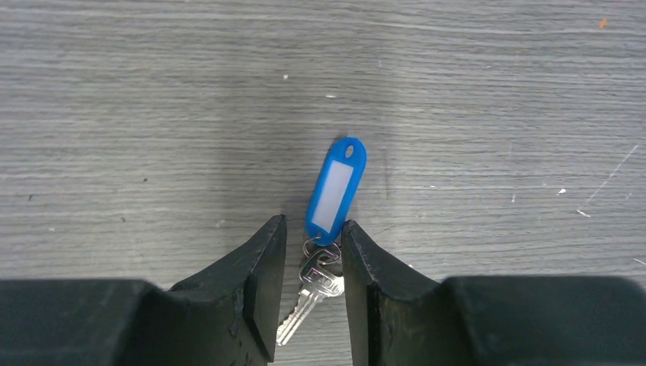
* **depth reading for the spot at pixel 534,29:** 15.4 centimetres
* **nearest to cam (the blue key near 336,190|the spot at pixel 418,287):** The spot at pixel 418,287
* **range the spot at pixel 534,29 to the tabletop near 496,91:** 3.4 centimetres
